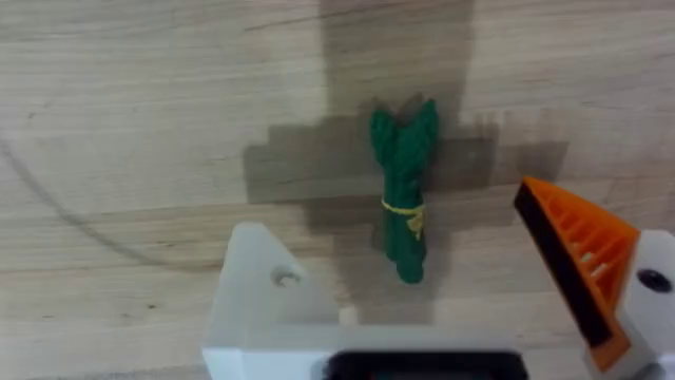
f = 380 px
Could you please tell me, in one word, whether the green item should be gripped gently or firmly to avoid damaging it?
Gently
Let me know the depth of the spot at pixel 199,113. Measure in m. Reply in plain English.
Depth: 0.184 meters.
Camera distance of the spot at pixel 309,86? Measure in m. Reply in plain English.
Around 0.181 meters.
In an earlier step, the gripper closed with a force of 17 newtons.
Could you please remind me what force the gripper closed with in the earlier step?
17 newtons
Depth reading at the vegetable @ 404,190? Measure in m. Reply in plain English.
0.191 meters, roughly.
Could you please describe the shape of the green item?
It is long and narrow, with one end splitting into pointed tips.
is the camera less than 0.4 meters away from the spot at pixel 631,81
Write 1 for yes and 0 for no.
1
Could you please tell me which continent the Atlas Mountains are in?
The Atlas Mountains are in Africa.
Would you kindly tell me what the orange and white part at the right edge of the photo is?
It appears to be one of the gripper's fingers.
